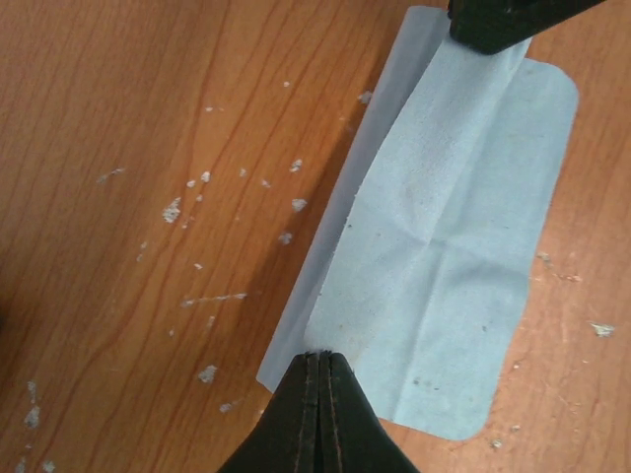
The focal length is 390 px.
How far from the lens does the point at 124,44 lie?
137 millimetres

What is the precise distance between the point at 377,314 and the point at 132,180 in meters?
0.094

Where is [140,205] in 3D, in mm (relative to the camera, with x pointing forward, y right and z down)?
(132, -59, -11)

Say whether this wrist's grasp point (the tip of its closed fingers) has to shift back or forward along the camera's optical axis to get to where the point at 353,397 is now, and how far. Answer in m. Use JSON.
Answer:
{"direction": "back", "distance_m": 0.026}

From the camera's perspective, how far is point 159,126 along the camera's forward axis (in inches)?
5.30

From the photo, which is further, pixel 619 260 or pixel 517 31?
pixel 619 260

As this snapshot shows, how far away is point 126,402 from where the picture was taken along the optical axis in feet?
0.415

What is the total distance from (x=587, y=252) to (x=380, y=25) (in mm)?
108

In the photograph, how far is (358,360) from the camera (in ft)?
0.410

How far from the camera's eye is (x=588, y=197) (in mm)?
132

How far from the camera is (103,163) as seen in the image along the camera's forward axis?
0.438 feet

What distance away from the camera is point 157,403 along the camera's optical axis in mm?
126

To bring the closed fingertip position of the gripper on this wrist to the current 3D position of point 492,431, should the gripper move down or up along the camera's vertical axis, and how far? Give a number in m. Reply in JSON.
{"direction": "down", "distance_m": 0.029}

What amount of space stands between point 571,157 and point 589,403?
0.083m

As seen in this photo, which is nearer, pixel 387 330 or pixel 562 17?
pixel 562 17

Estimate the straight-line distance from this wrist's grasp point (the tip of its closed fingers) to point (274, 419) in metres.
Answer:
0.034

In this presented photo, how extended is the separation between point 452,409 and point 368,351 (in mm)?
34

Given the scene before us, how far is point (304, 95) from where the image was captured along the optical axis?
0.136 meters

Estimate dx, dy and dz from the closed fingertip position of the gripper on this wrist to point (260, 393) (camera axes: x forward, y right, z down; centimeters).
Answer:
(3.2, -1.8, 1.7)

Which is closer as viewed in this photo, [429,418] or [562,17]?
[562,17]

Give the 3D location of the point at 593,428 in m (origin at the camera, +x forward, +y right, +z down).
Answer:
(0.125, 0.092, 0.063)

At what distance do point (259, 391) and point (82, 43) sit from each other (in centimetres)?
13.8

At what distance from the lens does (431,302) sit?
12.9cm

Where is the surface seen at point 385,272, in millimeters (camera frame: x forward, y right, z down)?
(120, 23, 11)

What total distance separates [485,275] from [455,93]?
60 mm
